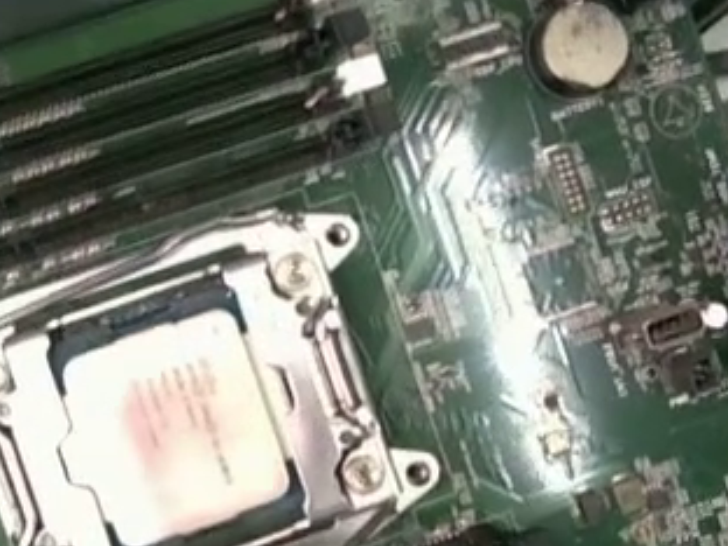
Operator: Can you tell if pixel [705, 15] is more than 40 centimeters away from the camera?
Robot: Nope
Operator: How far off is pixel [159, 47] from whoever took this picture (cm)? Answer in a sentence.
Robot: Measured from the camera, pixel [159, 47] is 20.2 centimeters away.
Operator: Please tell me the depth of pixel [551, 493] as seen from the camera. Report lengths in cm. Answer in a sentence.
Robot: Pixel [551, 493] is at a depth of 21.8 centimeters.
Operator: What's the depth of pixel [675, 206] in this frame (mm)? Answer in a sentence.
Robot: Measured from the camera, pixel [675, 206] is 229 millimeters away.
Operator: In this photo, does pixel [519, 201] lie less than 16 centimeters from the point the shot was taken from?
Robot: Nope
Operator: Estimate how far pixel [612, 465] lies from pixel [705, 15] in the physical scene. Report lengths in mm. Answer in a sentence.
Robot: A straight line from pixel [705, 15] to pixel [612, 465] would be 114 millimeters long.
